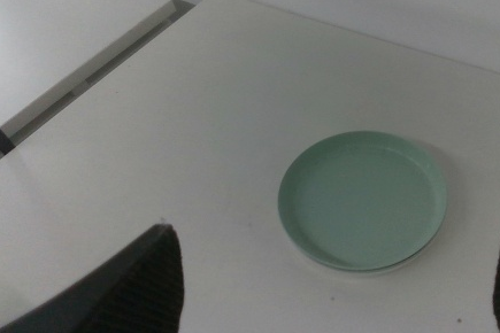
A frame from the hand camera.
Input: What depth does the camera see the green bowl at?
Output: 23.5 inches
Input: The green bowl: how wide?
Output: 7.2 inches
